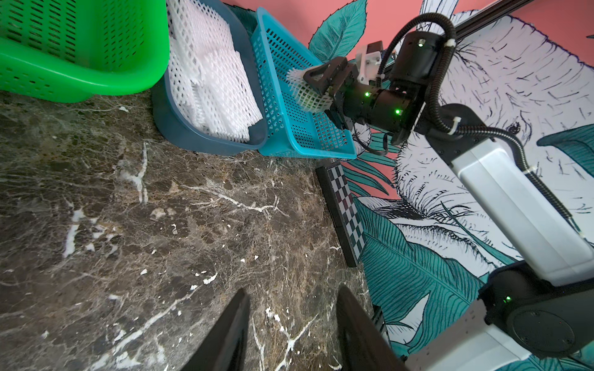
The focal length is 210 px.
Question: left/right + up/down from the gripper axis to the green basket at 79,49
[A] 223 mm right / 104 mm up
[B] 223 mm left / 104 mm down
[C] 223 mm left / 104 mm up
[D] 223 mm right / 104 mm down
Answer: C

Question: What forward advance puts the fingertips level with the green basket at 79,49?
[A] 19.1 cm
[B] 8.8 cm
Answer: A

